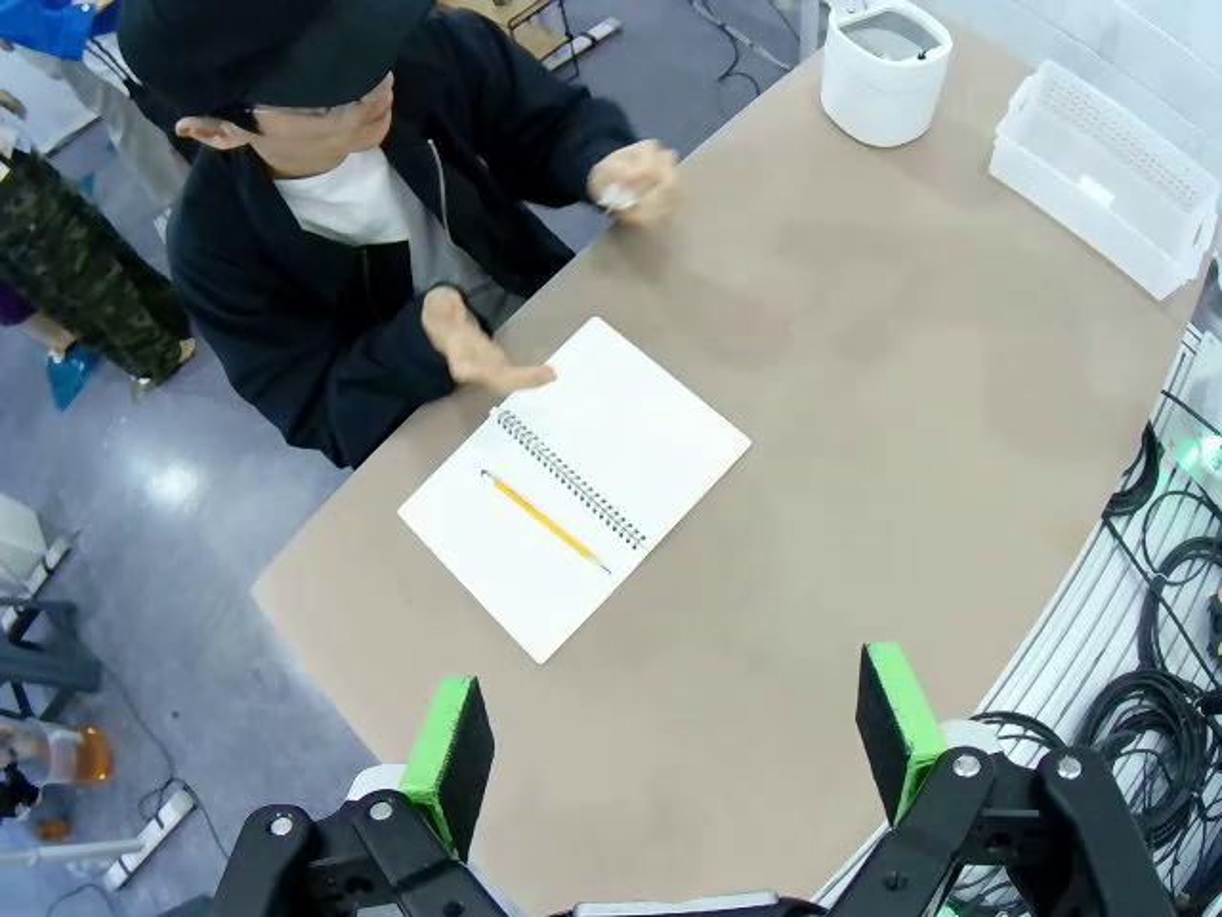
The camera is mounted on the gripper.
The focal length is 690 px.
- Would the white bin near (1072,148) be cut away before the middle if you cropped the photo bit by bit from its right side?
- Yes
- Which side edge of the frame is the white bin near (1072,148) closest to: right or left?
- Right
